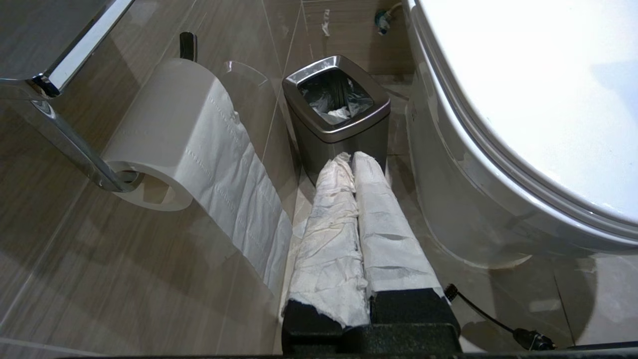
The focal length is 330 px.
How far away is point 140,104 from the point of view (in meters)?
0.231

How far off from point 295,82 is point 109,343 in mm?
631

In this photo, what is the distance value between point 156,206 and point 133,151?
5.1cm

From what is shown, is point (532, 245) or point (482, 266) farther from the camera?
point (482, 266)

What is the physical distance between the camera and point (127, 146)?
208 mm

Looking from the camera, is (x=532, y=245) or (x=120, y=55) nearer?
(x=120, y=55)

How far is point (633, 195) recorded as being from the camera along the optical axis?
0.319 m

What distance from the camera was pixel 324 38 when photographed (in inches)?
44.58

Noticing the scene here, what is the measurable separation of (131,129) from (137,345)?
218mm

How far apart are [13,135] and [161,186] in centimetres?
8.9

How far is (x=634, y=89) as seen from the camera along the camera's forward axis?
0.371m

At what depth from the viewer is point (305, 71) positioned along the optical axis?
2.555 ft

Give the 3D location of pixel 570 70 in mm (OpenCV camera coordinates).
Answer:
(317, -148, 403)

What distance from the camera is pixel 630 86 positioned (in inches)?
14.74

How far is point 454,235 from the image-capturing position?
70.1 centimetres

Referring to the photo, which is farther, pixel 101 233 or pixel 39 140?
pixel 101 233

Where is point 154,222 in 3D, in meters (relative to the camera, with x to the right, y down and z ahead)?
(-0.170, 0.037, 0.329)
